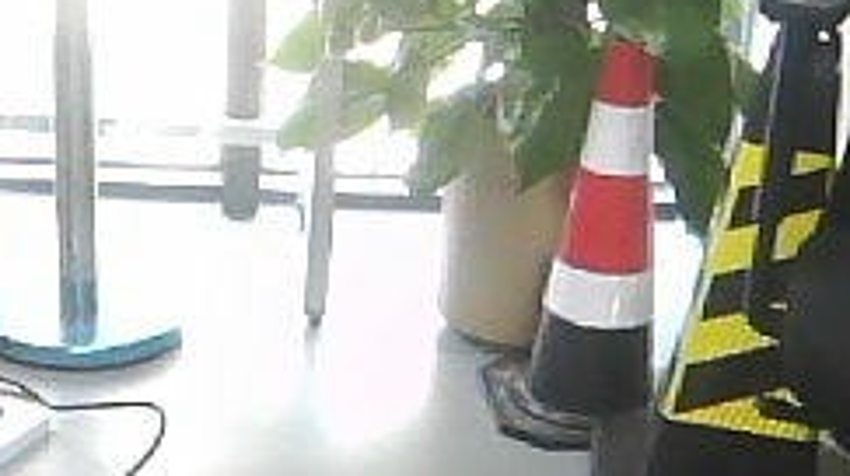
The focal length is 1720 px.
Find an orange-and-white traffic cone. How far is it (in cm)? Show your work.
Location: (585, 358)
Endpoints: (588, 415), (601, 79)
Apparent span = sqrt((601 - 588)**2 + (415 - 79)**2) = 336 px
Real span ~ 43.3 cm
Distance = focal length * real span / apparent span = 1720 * 43.3 / 336 = 221.7 cm
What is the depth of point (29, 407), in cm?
218.0
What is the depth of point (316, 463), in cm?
213.1
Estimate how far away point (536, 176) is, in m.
2.19
